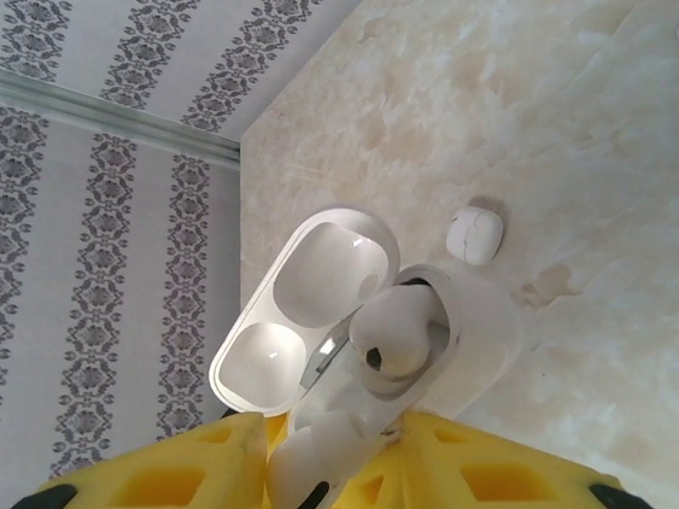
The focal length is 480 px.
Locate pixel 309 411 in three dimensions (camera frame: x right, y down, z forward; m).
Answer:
(-0.007, 0.035, 0.106)

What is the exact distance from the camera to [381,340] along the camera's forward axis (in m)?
0.084

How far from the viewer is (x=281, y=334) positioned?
103 mm

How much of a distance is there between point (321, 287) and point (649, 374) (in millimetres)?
278

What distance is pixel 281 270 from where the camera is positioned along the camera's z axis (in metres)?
0.094

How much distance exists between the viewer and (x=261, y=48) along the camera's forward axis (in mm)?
694

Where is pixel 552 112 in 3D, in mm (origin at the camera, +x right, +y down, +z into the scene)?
(164, -109, 365)

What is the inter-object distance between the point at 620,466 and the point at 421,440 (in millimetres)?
285

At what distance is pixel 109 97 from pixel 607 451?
2.679 feet

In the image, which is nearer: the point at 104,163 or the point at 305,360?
the point at 305,360

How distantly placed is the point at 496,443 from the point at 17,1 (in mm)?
763

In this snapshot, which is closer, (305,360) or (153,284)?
(305,360)

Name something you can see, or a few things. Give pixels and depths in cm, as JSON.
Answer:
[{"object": "small closed white case", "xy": [475, 233], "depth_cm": 38.0}]

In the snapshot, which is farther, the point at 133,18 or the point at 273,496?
the point at 133,18

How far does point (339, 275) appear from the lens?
0.093m

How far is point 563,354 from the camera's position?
1.083ft

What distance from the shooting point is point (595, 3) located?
0.350 m

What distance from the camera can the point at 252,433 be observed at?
0.267 ft
